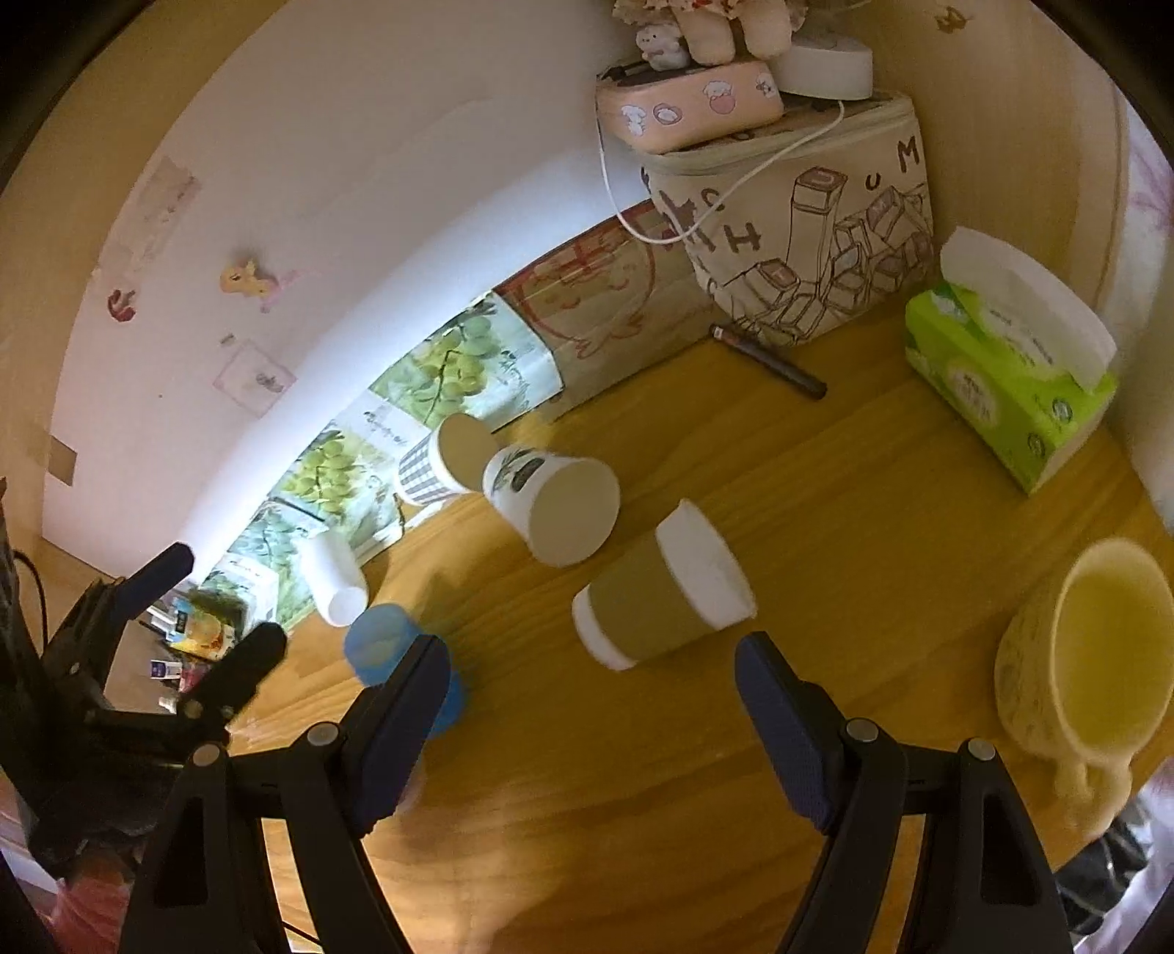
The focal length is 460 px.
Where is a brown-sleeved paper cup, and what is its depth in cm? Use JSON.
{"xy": [661, 588], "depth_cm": 21.4}
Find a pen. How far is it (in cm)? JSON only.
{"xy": [767, 362], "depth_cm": 29.8}
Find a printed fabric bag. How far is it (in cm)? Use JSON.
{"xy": [800, 243], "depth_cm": 22.9}
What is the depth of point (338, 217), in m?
0.253
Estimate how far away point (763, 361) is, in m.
0.302
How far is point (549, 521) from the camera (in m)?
0.279
